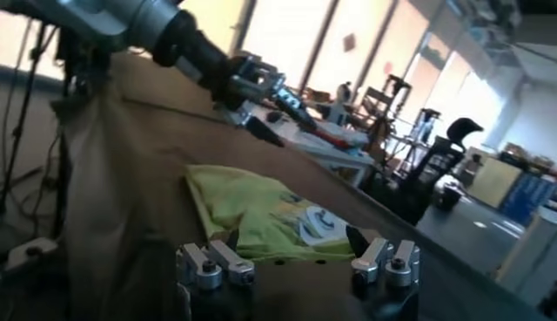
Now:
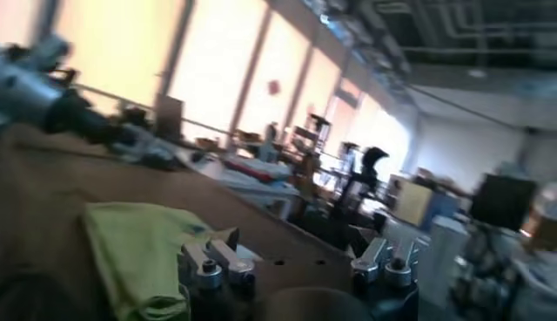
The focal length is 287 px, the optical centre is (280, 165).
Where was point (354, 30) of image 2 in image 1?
out of view
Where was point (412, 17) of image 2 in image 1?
out of view
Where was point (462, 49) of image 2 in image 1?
out of view
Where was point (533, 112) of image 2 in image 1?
out of view
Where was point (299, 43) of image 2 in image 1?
out of view
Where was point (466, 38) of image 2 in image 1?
out of view
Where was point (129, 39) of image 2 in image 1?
out of view
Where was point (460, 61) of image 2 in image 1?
out of view
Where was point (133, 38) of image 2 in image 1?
out of view
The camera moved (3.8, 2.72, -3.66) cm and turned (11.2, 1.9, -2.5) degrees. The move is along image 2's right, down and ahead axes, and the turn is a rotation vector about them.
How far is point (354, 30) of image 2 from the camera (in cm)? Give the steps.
Same point in image 1: out of view, so can't triangulate
Depth ≈ 472.6 cm
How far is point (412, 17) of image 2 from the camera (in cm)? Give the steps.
Same point in image 1: out of view, so can't triangulate
Depth ≈ 454.6 cm
